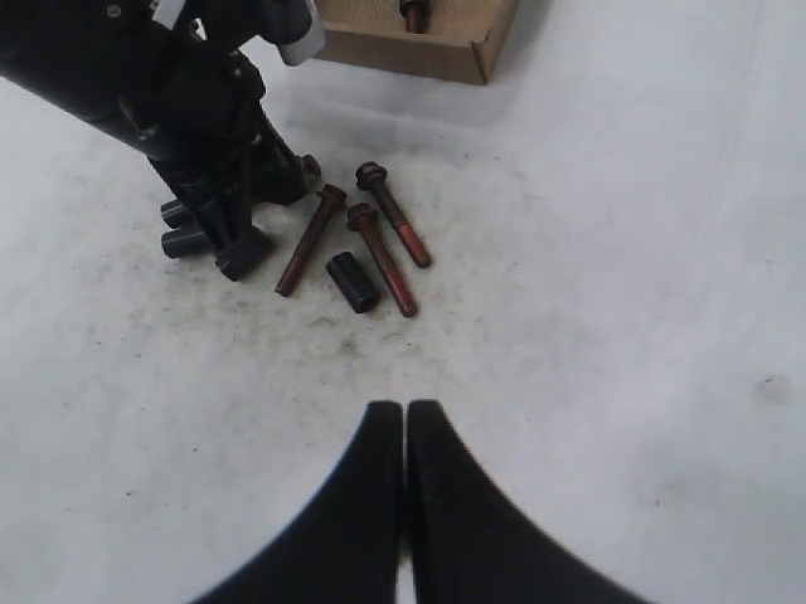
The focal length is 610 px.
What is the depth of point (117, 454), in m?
0.376
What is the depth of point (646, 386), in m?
0.303
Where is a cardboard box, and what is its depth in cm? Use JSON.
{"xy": [460, 47], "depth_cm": 34.9}
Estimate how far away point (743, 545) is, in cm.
27.1
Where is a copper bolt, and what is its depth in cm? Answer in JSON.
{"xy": [334, 198], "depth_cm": 37.5}
